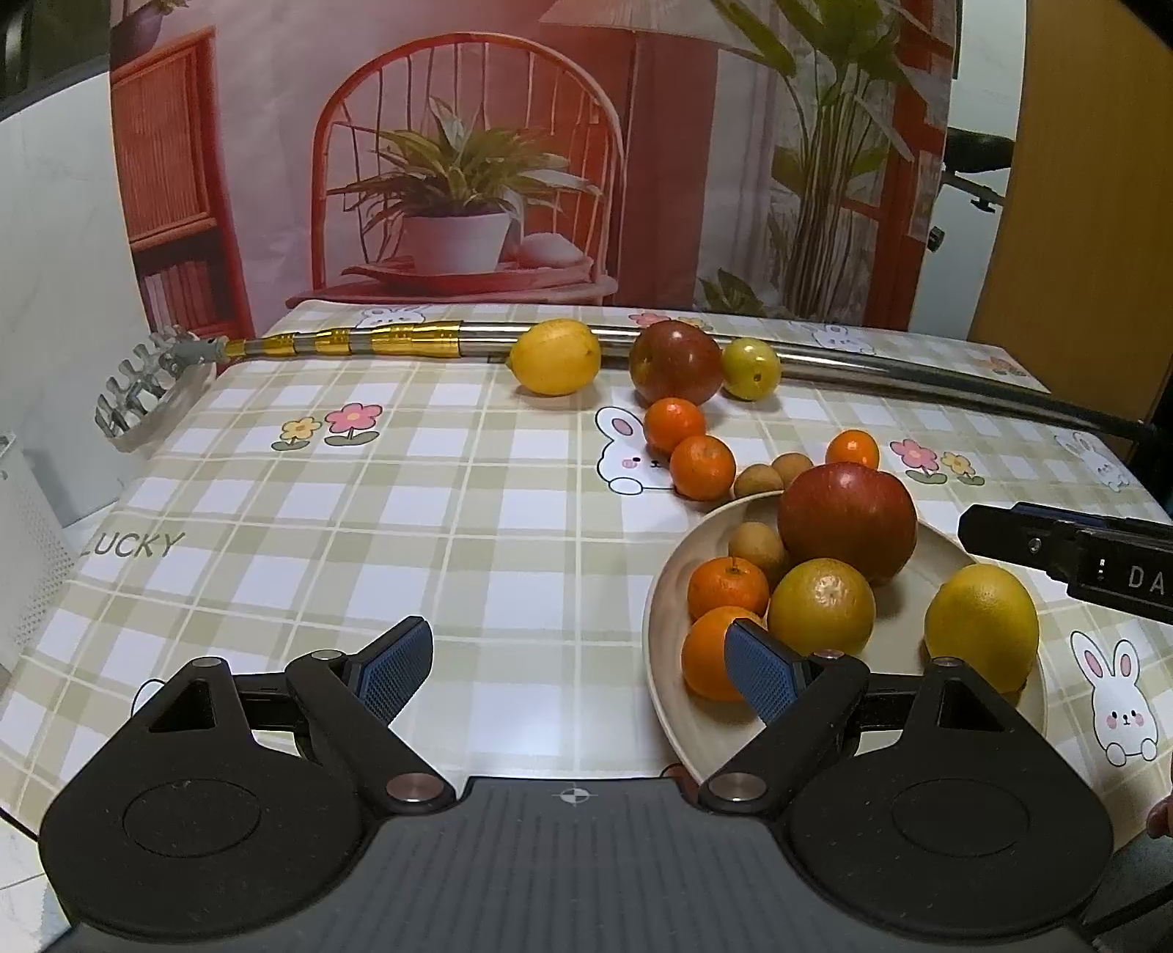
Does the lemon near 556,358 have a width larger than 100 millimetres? Nope
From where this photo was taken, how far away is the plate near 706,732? Approx. 189 millimetres
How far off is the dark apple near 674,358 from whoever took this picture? Approx. 346 millimetres
